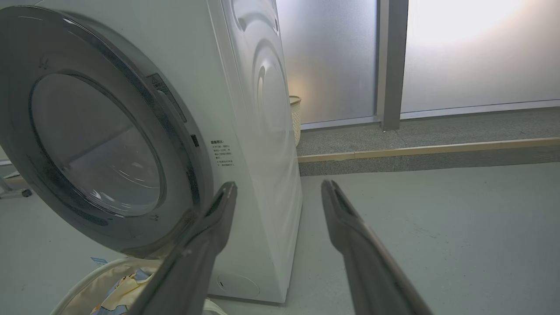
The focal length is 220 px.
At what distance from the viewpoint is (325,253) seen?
688mm

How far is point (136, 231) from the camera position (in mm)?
455

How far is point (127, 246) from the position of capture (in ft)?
1.53

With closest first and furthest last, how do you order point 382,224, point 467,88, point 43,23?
point 43,23, point 382,224, point 467,88

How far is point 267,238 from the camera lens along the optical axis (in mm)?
434

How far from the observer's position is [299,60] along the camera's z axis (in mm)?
1234

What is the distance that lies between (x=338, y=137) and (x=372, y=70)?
41.7 cm

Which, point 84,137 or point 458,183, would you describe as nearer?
point 84,137

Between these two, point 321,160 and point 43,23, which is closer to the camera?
point 43,23

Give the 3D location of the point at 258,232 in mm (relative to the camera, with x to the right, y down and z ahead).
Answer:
(-38, 153, 427)

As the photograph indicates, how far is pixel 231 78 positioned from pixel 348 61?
1.08 m

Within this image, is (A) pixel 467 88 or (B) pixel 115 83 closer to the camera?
(B) pixel 115 83

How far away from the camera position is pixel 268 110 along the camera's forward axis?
1.618 feet

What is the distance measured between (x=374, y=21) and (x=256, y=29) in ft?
3.15

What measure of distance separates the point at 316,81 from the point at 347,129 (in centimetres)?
33.7

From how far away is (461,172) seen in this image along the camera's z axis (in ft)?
3.08

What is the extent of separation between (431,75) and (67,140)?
58.79 inches

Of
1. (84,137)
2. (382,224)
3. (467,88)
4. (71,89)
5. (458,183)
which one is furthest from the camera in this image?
(467,88)

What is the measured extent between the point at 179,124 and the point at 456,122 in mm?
1368

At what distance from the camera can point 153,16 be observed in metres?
0.28

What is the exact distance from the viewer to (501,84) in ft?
3.54

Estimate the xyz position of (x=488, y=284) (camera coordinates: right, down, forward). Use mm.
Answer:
(537, 330, 514)

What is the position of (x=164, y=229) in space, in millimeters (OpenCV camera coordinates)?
(-222, 147, 422)
